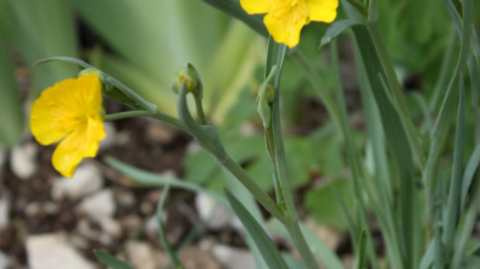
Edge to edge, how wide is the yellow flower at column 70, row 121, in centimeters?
2.3 cm

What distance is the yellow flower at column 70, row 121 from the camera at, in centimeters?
25.8 cm

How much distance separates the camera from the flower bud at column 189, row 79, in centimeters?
26.2 cm

